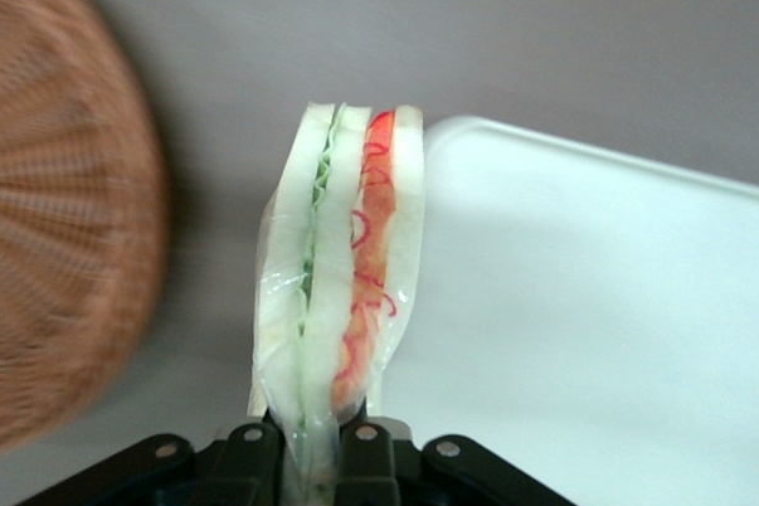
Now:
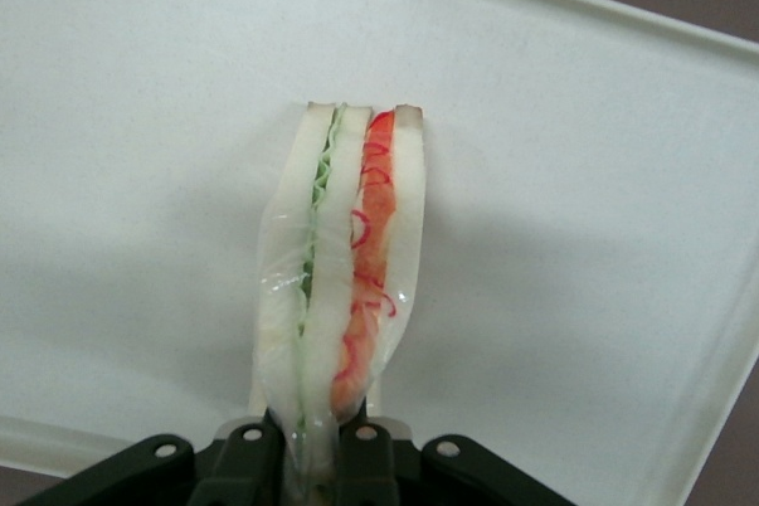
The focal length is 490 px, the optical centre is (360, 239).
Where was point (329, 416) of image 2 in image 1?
moved
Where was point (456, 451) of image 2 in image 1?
on the gripper
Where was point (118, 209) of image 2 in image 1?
[492, 344]
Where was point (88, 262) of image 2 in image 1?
[465, 381]
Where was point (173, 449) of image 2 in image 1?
on the gripper
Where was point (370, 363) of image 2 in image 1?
moved
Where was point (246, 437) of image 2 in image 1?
on the gripper
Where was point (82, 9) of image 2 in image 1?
[490, 216]
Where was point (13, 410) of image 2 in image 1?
hidden
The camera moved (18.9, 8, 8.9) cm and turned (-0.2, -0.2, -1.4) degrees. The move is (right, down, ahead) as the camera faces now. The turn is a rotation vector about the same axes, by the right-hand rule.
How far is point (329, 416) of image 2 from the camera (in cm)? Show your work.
Same point in image 1: it moved, so can't triangulate
Estimated depth ≈ 12.0 cm
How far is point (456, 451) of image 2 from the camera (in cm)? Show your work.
Same point in image 1: it moves with the camera, so can't triangulate
Estimated depth ≈ 10.7 cm
